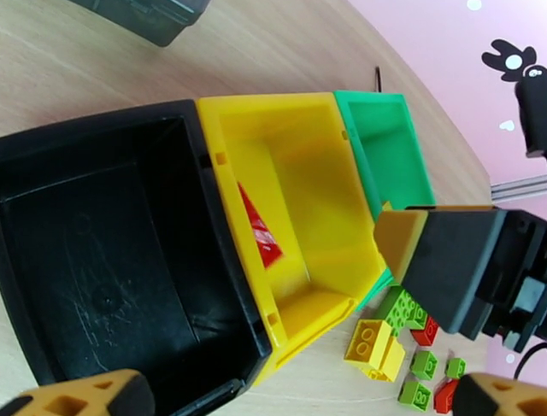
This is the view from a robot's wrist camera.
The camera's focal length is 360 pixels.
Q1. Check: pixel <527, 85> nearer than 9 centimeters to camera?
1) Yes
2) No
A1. 2

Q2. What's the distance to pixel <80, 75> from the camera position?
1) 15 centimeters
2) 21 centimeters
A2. 2

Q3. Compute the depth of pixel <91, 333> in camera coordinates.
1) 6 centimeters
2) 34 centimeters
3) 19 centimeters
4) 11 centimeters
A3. 3

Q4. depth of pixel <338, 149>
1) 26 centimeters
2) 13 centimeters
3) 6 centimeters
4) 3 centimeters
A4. 1

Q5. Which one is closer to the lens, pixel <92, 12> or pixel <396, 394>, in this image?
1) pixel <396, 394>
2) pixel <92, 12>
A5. 2

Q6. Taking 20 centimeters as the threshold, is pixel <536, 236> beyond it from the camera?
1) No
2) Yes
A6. 1

